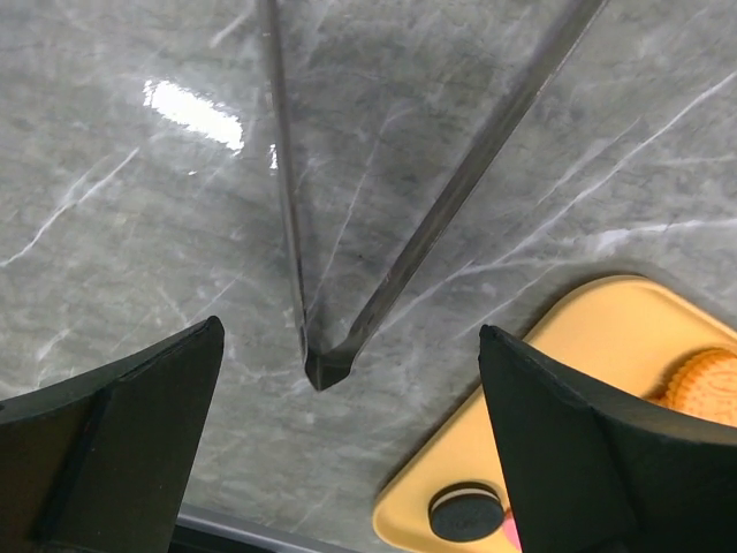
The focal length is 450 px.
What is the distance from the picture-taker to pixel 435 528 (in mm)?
276

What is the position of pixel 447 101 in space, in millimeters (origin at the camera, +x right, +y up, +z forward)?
(30, 66, 167)

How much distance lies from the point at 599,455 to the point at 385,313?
0.473 feet

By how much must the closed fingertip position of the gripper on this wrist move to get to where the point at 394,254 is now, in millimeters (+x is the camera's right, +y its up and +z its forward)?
(18, 29, 48)

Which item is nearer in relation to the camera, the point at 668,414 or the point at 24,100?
the point at 668,414

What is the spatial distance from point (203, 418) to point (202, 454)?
143 mm

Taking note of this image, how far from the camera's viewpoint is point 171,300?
20.4cm

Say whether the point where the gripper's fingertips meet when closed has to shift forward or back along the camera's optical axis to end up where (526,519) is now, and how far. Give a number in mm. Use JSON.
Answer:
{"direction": "back", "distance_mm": 45}

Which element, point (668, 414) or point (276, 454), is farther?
point (276, 454)

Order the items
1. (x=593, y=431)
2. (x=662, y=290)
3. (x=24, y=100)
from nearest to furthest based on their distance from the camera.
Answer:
(x=593, y=431) → (x=24, y=100) → (x=662, y=290)

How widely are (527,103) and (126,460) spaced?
169 mm

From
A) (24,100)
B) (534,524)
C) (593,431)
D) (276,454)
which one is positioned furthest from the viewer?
(276,454)

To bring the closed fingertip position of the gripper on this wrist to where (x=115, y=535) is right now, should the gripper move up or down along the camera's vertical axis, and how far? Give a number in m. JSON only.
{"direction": "down", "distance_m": 0.033}

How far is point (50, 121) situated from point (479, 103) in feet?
0.522

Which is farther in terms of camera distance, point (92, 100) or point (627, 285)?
point (627, 285)

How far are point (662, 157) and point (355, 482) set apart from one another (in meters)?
0.234

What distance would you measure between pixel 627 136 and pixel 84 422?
19.8 cm

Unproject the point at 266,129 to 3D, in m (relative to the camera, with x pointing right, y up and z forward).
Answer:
(-0.038, 0.056, 0.169)

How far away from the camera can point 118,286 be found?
200 millimetres

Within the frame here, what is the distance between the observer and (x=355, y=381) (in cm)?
23.3

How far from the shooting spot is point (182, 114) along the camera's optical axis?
16.5 cm

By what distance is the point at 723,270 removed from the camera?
8.22 inches

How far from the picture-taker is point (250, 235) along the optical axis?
0.190 m

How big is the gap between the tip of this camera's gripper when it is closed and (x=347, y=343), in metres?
0.073

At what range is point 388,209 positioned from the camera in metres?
0.187

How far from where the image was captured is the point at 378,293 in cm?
20.7

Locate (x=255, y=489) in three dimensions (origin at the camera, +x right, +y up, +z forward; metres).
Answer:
(-0.068, -0.128, 0.274)
